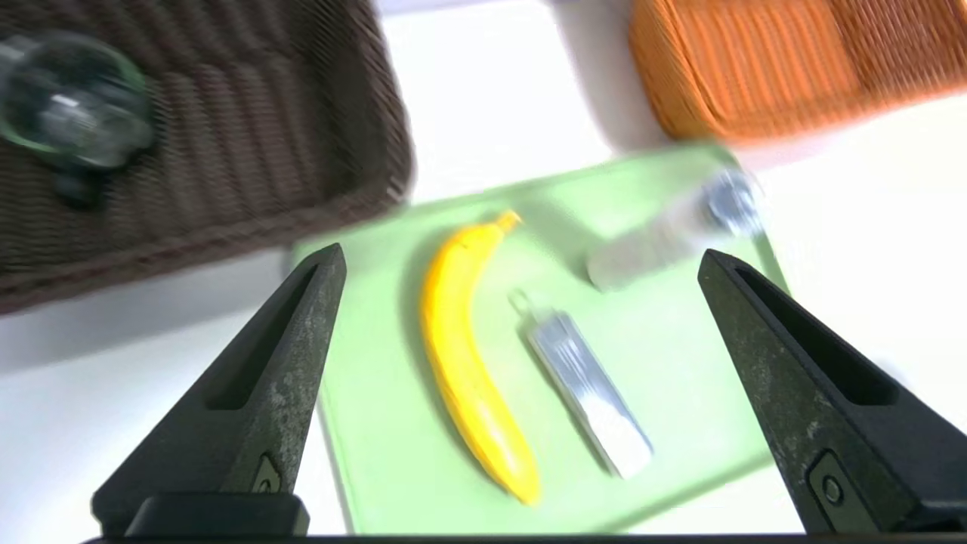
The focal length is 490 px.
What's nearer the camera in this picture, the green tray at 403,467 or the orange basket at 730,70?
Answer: the green tray
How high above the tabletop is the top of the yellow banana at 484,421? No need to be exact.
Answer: around 39 mm
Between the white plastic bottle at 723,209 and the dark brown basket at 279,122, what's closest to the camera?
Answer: the white plastic bottle
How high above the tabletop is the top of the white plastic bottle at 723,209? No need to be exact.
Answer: around 157 mm
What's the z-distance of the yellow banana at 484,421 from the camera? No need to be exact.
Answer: around 312 mm
